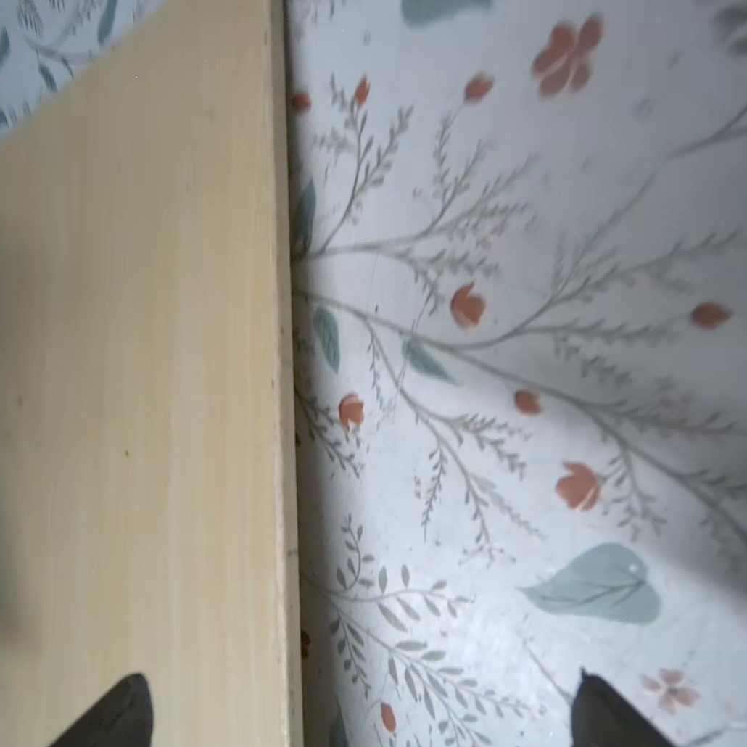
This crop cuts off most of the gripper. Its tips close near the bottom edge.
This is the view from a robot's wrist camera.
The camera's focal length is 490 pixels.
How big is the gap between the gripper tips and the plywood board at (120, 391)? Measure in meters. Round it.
0.17 m.
